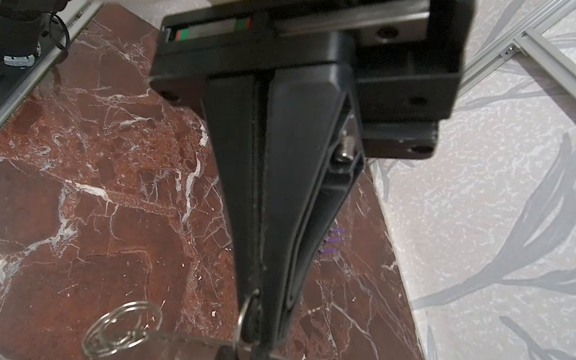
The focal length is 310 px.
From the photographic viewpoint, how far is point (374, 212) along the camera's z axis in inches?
30.12

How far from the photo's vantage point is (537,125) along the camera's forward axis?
65.1 centimetres

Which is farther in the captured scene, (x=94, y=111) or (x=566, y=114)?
(x=566, y=114)

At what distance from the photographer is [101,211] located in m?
0.333

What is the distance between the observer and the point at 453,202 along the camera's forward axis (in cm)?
71.3

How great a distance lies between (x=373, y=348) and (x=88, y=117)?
531 millimetres

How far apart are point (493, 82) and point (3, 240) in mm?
887

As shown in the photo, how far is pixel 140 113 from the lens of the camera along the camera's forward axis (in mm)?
448

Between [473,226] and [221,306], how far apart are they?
0.521 m

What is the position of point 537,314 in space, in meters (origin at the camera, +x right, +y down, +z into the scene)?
(0.371, 0.191, 0.545)

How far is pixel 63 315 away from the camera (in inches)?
10.24

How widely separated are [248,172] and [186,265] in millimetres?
316

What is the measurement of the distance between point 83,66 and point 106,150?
146mm

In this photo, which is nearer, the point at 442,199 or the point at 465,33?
the point at 465,33

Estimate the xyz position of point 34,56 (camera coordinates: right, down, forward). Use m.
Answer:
(-0.331, -0.152, 0.362)

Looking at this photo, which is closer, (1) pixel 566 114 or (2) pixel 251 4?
(2) pixel 251 4

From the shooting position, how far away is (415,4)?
91 millimetres

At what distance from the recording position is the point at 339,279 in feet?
1.811

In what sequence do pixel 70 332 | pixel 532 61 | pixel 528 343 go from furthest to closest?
pixel 532 61, pixel 528 343, pixel 70 332

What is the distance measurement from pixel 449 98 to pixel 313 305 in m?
0.423

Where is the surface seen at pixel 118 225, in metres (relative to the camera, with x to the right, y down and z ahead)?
(-0.197, 0.050, 0.338)

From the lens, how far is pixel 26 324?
239 millimetres

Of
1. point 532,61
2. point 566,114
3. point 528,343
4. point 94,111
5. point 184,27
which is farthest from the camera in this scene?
point 532,61
